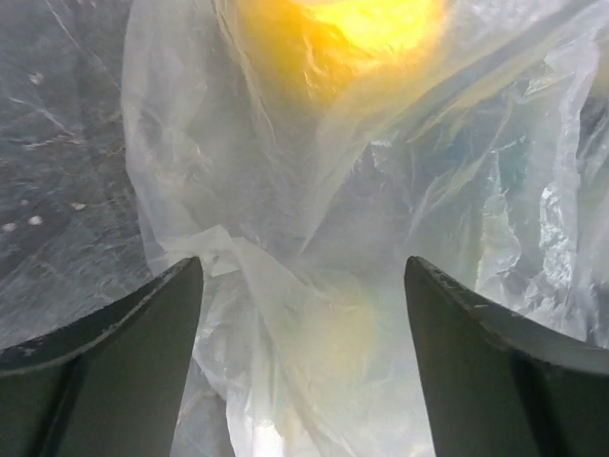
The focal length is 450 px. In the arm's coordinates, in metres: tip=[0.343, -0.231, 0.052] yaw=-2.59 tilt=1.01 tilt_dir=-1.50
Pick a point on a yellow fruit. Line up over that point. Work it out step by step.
Yellow fruit: pixel (339, 22)
Spot straight below the gripper: (246, 256)
Gap right in the image ≈ 0.028 m
Gap up in the image ≈ 0.093 m
Image right, in the arm's axes = (cos(yaw), sin(yaw)) = (cos(-2.59), sin(-2.59)) = (-0.852, -0.524)
Image up, in the arm's axes = (-sin(yaw), cos(yaw)) = (0.524, -0.852)
Move = gap right · image right + gap up · image up = 0.028 · (-0.852, -0.524) + 0.093 · (0.524, -0.852) = (0.025, -0.094) m
Target = tip + move = (0.343, -0.231) + (0.025, -0.094) = (0.368, -0.325) m
Distance to move = √(0.025² + (-0.094)²) = 0.097 m
Lined up before moving (within 0.02 m)? 0.097 ≥ 0.02, so no
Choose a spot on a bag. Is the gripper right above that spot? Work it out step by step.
Bag: pixel (454, 114)
Spot straight below the gripper: (246, 256)
Gap right in the image ≈ 0.084 m
Gap up in the image ≈ 0.061 m
Image right, in the arm's axes = (cos(yaw), sin(yaw)) = (cos(-2.59), sin(-2.59)) = (-0.852, -0.524)
Image up, in the arm's axes = (-sin(yaw), cos(yaw)) = (0.524, -0.852)
Move = gap right · image right + gap up · image up = 0.084 · (-0.852, -0.524) + 0.061 · (0.524, -0.852) = (-0.040, -0.096) m
Target = tip + move = (0.343, -0.231) + (-0.040, -0.096) = (0.303, -0.327) m
Distance to move = √((-0.040)² + (-0.096)²) = 0.104 m
Lined up (within 0.02 m)? 0.104 ≥ 0.02, so no
